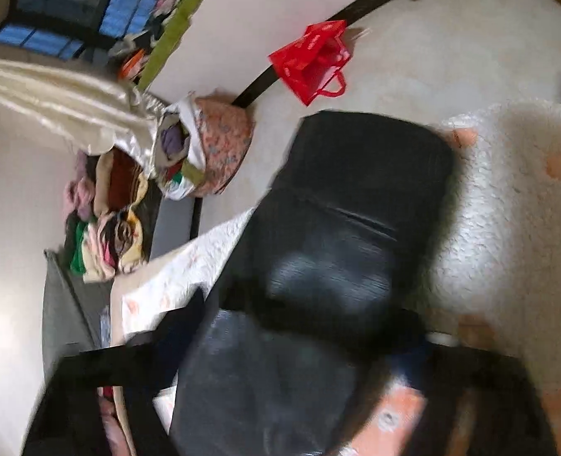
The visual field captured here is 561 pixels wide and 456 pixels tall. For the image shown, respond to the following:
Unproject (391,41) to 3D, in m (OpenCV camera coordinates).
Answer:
(0.401, -0.685, 0.689)

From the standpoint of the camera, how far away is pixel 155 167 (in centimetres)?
128.4

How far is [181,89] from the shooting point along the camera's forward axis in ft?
4.180

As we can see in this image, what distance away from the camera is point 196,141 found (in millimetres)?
1102

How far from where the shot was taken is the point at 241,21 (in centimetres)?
89.5

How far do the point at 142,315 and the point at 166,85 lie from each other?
1.384 metres

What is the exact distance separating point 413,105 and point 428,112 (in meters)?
0.061

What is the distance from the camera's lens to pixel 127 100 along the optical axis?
1.188 meters

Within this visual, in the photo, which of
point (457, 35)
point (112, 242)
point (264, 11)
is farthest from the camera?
point (112, 242)

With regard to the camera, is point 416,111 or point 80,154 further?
point 80,154

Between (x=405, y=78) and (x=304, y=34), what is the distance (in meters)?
0.564

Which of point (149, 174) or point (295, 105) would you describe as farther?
point (149, 174)

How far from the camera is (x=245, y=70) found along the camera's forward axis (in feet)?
3.849

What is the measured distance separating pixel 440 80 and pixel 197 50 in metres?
1.142

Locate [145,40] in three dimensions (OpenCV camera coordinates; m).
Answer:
(-0.886, -1.194, 1.141)

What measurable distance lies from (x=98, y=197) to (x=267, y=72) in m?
1.227

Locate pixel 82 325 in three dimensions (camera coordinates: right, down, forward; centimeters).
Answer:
(-148.4, 73.5, 138.1)

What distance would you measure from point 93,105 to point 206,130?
2.629 feet

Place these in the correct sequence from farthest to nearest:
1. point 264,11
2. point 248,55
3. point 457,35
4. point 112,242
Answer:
1. point 112,242
2. point 248,55
3. point 264,11
4. point 457,35

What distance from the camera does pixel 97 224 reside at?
1256 mm

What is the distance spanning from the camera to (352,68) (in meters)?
0.823

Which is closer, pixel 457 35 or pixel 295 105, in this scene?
pixel 457 35

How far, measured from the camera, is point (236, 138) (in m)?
1.222
